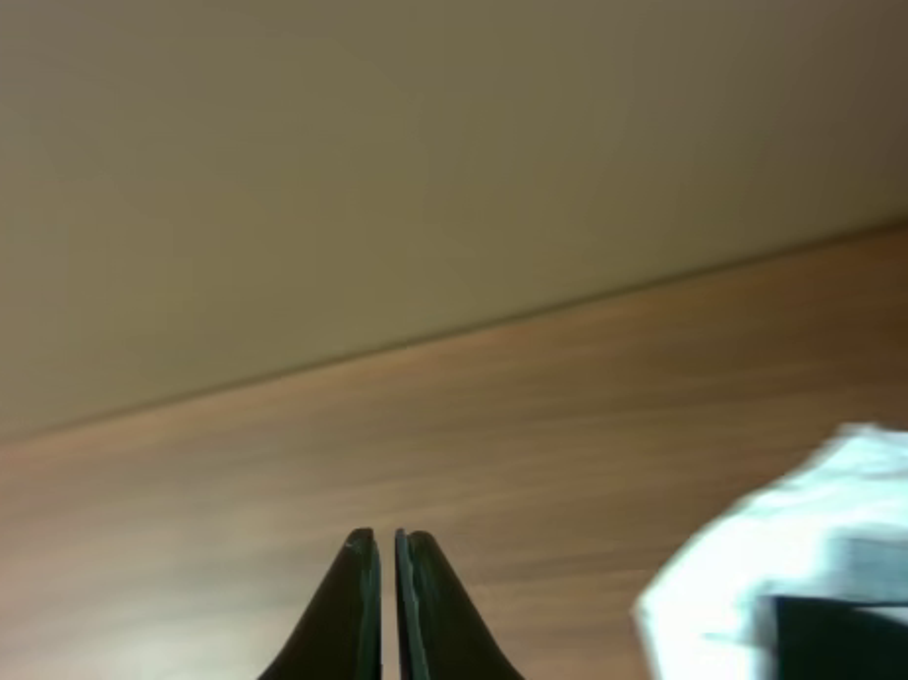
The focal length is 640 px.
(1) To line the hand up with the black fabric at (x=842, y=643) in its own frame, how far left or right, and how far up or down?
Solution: 9.7 in to the right / 9.3 in down
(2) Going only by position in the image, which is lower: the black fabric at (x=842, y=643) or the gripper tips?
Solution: The black fabric at (x=842, y=643)
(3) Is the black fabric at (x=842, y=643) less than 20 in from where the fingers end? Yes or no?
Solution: Yes
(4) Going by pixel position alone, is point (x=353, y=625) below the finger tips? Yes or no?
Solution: Yes
